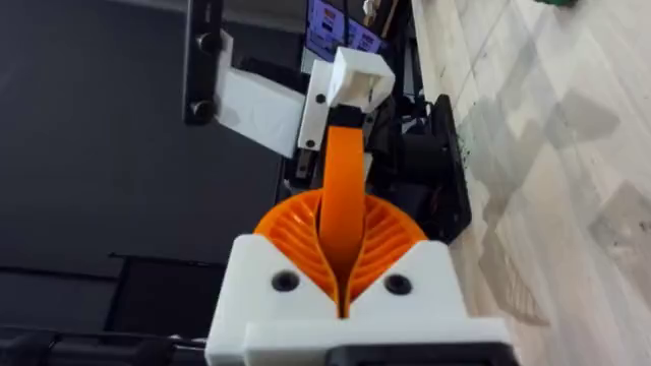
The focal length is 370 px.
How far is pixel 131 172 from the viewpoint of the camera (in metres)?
2.281

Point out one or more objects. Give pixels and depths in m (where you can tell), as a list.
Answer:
- wedge (342, 174)
- holder (362, 75): 0.253 m

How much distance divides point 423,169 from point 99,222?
220.6cm

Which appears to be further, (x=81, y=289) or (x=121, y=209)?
(x=121, y=209)

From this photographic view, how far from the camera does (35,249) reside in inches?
78.78

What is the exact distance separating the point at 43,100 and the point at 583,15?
2997 mm

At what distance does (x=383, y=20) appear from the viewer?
3.702 feet

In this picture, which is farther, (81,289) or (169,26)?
(169,26)

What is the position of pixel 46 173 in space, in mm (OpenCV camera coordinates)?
(-1679, -24, 2198)

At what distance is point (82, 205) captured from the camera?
214.2cm

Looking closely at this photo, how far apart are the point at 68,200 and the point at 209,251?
87.4 cm

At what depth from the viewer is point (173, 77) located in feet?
8.796

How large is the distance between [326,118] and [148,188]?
2.234 meters

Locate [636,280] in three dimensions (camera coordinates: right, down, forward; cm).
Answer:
(17.4, 5.9, 21.1)

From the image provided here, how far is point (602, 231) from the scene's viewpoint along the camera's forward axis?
0.239 metres

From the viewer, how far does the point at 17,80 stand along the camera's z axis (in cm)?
246.4

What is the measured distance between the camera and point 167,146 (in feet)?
7.871

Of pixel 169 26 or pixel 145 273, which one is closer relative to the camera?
pixel 145 273
